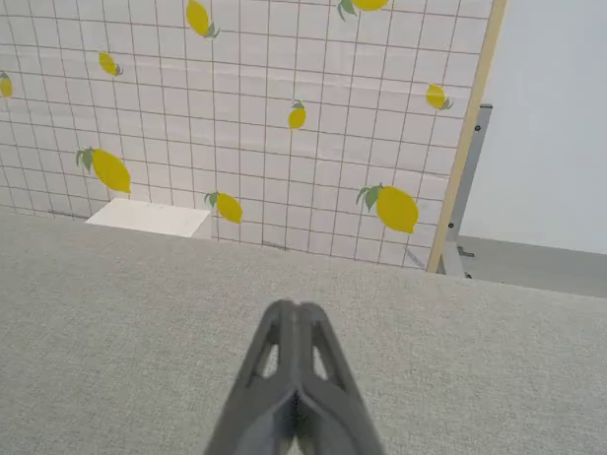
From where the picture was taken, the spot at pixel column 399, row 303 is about thirty-eight centimetres away.
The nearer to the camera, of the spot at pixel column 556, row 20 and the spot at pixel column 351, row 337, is the spot at pixel column 351, row 337.
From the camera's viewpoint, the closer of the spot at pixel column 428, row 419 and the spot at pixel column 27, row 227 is the spot at pixel column 428, row 419.
